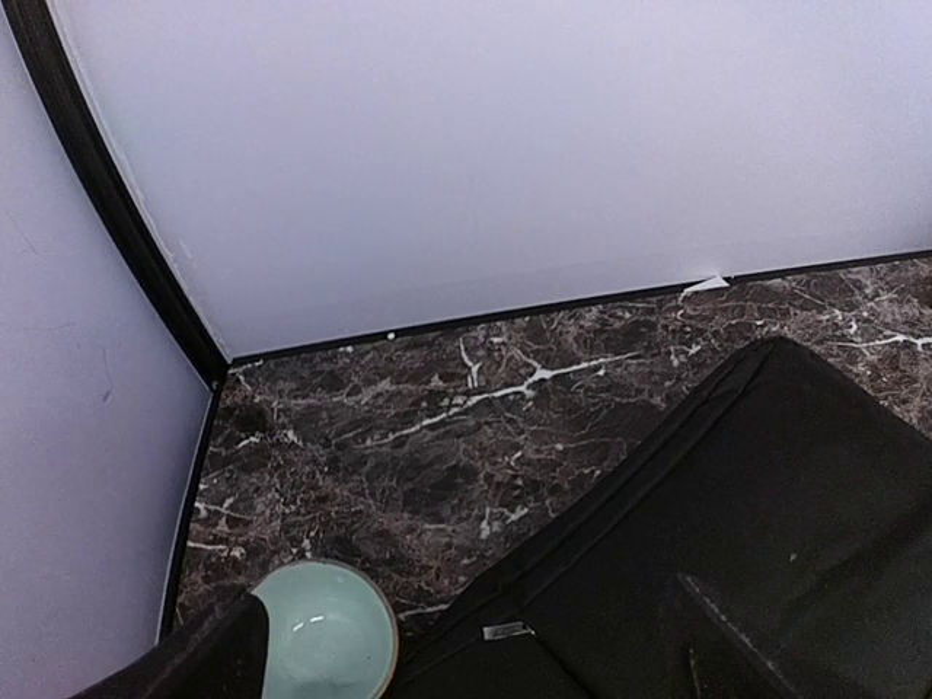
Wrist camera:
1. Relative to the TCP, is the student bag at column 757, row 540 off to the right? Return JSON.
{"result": true}
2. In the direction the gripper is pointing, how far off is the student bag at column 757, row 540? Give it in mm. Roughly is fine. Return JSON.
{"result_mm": 139}
